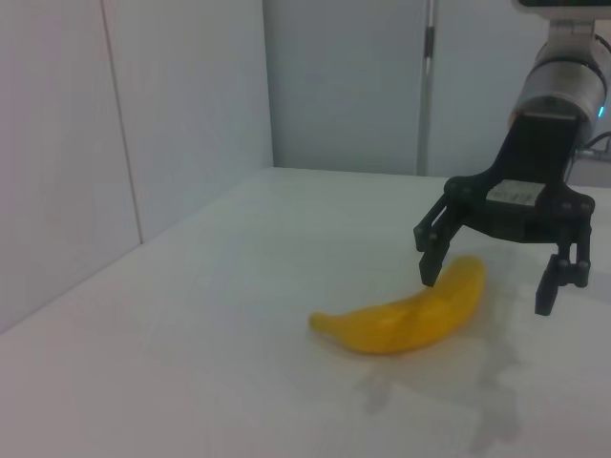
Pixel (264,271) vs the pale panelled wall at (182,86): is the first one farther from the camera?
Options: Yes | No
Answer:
No
